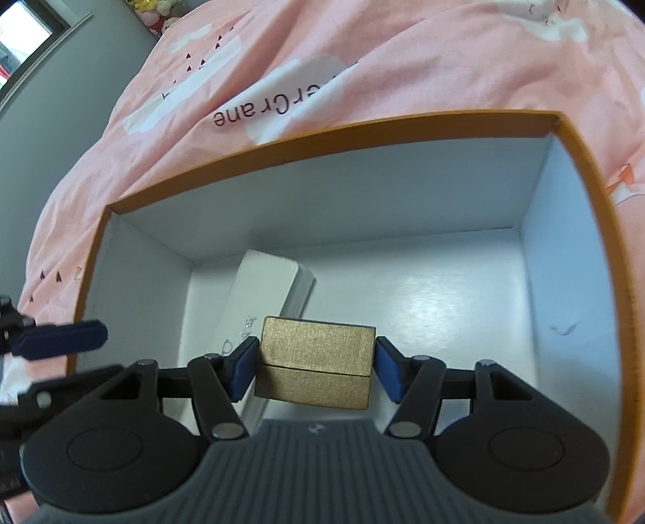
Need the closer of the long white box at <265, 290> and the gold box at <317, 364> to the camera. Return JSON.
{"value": "gold box"}

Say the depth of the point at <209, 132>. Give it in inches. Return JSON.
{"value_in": 11.2}

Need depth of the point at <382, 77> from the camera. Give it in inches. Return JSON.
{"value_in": 8.5}

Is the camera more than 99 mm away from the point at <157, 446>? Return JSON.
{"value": false}

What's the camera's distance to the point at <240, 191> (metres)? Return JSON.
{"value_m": 0.165}

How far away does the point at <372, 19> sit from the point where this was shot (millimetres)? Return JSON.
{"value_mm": 221}

